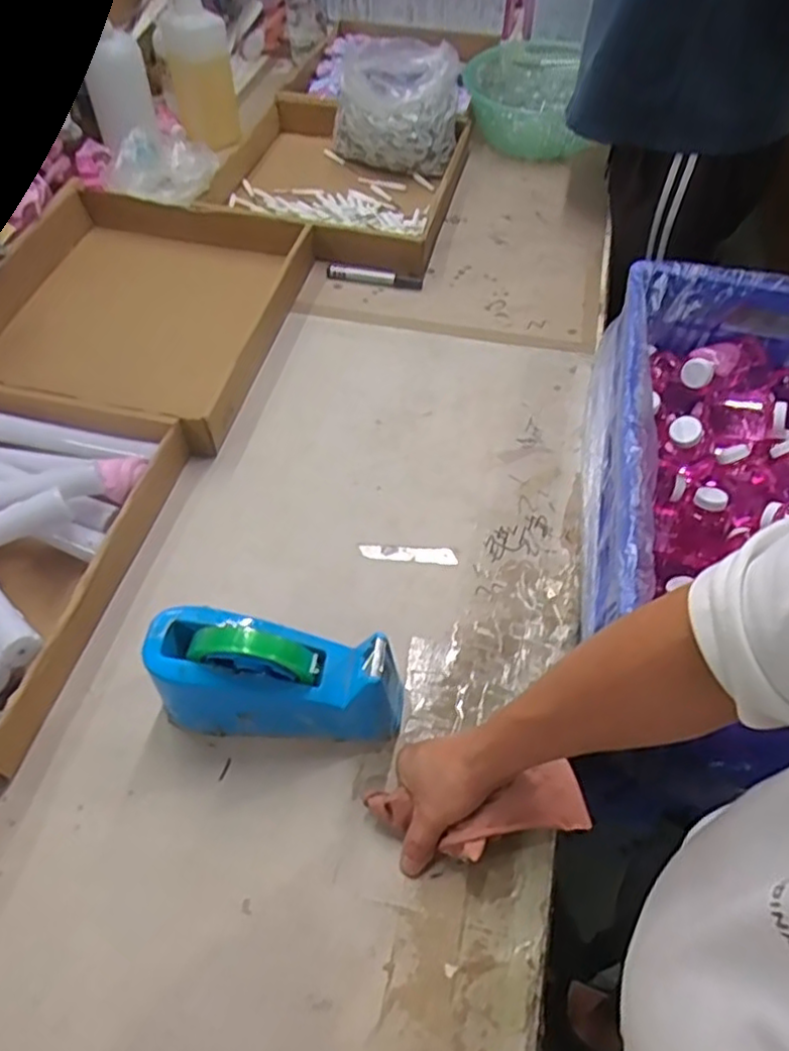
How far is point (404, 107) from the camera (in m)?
1.009
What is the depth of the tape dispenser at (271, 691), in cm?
54.4
